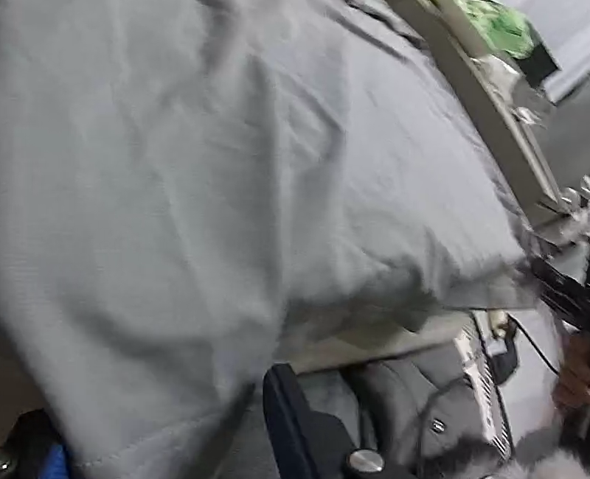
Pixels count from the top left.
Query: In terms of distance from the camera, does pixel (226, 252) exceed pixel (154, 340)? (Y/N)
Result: Y
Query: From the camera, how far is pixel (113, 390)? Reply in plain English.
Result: Somewhere near 9.2cm.
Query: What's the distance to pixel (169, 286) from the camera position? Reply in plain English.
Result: I'd estimate 11.0cm.
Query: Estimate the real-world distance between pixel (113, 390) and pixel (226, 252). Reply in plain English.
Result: Straight line: 5.2cm.
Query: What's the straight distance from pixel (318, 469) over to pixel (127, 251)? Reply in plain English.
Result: Close to 6.8cm.
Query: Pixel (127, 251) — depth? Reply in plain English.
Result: 10.7cm or so.
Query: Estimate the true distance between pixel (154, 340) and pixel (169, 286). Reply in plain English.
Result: They're about 1.5cm apart.
